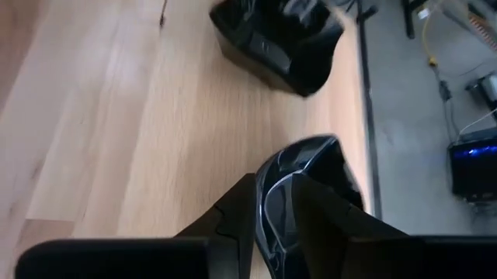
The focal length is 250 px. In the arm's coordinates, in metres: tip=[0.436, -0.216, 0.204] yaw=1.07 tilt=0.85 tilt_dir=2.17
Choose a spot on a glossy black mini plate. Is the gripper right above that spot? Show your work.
Glossy black mini plate: pixel (311, 164)
Spot straight below the gripper: (177, 215)
Offset right in the picture ≈ 0.051 m
Offset up in the picture ≈ 0.023 m
Picture right, in the arm's axes = (cos(yaw), sin(yaw)) = (cos(1.07), sin(1.07)) = (0.480, 0.877)
Picture up, in the arm's axes = (-sin(yaw), cos(yaw)) = (-0.877, 0.480)
Move = offset right × picture right + offset up × picture up = 0.051 × (0.480, 0.877) + 0.023 × (-0.877, 0.480) = (0.004, 0.056) m
Target = tip + move = (0.436, -0.216) + (0.004, 0.056) = (0.440, -0.160) m
Length of the move = √(0.004² + 0.056²) = 0.056 m
Lined up (within 0.02 m)? 0.056 ≥ 0.02, so no
